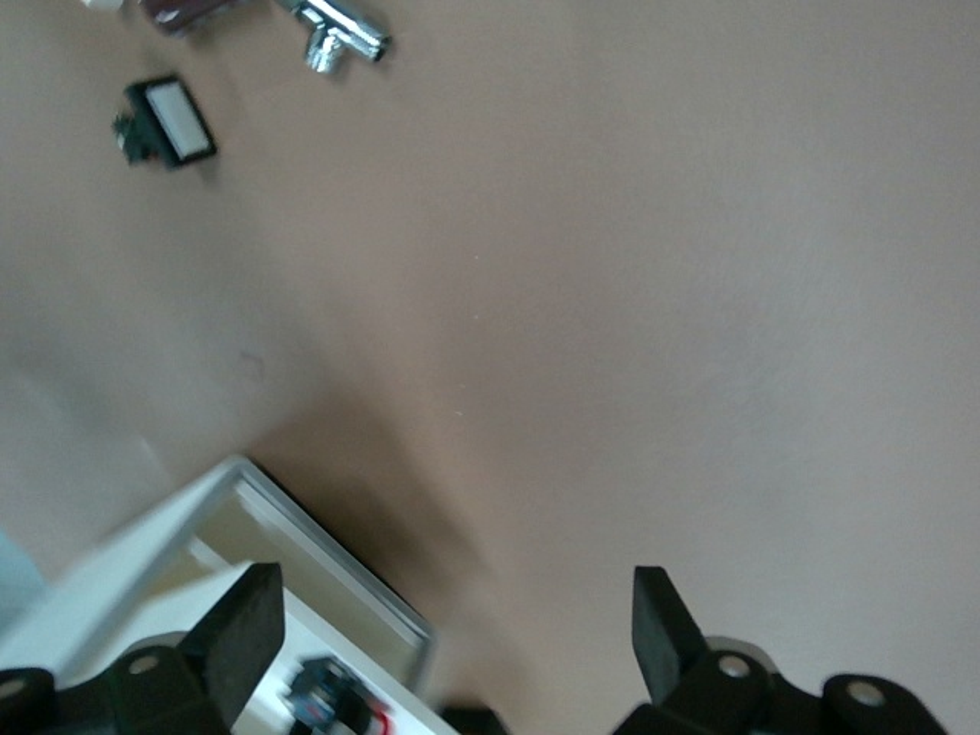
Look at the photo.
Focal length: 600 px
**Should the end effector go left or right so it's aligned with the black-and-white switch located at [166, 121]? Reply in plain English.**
Horizontally, the black-and-white switch located at [166, 121] is offset from the gripper to the left.

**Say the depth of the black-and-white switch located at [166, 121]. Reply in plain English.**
The distance from the camera to the black-and-white switch located at [166, 121] is 353 mm.

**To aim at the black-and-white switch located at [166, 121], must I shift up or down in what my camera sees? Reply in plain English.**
As shown by the wrist cam, the gripper reaches the black-and-white switch located at [166, 121] in aim by moving up.

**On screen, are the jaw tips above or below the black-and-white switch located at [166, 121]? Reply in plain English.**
The jaw tips appear below the black-and-white switch located at [166, 121] in the camera image.

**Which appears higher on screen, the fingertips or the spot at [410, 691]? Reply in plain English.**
In the frame, the fingertips appear higher than the spot at [410, 691].

